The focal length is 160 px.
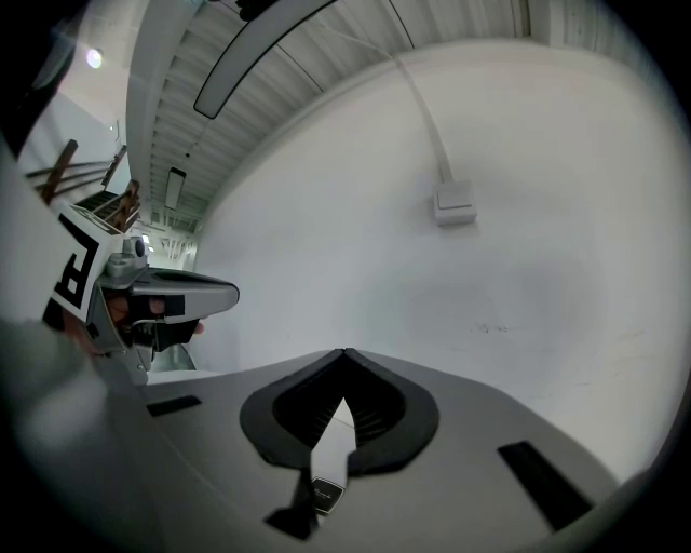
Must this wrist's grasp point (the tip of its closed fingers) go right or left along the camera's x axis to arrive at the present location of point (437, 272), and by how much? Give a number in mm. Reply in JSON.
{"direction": "right", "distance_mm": 205}

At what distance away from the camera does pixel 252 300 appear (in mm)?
726

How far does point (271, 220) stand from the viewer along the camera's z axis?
0.733 meters

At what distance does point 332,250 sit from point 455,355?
421 millimetres

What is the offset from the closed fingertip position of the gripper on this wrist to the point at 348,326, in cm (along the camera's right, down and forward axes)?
(1.0, 9.4, 32.2)

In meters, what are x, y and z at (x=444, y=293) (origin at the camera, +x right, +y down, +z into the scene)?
(0.207, 0.045, 0.318)

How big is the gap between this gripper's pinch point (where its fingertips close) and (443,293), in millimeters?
300

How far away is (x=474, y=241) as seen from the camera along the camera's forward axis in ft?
0.970

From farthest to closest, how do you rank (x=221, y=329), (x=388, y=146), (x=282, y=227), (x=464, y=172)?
(x=221, y=329)
(x=282, y=227)
(x=388, y=146)
(x=464, y=172)

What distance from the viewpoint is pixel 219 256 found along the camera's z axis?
3.757 ft

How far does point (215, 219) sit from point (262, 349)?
1676 mm

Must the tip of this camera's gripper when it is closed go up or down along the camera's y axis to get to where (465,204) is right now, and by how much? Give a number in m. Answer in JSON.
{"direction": "up", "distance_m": 0.188}

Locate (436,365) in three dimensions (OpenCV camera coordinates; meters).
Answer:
(0.193, 0.201, 0.299)

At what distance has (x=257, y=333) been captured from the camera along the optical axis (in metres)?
0.666

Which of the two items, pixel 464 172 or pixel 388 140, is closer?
pixel 464 172

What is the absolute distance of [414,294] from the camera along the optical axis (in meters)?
0.352

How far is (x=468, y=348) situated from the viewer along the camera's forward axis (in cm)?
27.4

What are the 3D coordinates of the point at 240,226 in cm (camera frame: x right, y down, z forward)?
(-71.7, -30.7, 97.0)

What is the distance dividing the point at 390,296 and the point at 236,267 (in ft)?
3.049

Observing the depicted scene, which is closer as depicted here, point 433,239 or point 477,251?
point 477,251

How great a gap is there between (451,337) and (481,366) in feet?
0.295

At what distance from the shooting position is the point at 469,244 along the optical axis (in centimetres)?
30.2

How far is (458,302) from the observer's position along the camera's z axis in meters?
0.299

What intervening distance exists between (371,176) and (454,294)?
1.310ft

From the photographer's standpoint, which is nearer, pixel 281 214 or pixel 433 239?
pixel 433 239

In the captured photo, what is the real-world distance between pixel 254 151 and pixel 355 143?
4.393ft

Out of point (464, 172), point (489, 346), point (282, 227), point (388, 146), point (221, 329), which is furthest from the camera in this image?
point (221, 329)
